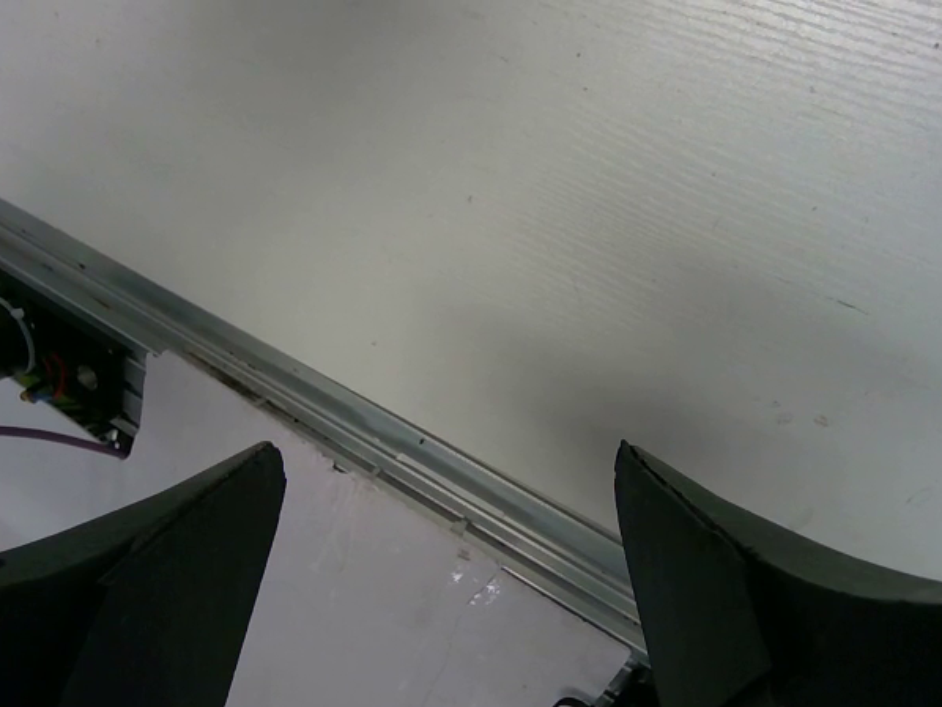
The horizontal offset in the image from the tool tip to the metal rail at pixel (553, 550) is 5.2 cm right.
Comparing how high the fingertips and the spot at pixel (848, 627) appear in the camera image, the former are higher.
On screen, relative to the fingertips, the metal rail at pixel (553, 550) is lower.
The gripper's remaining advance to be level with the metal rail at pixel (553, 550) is 7.1 cm.
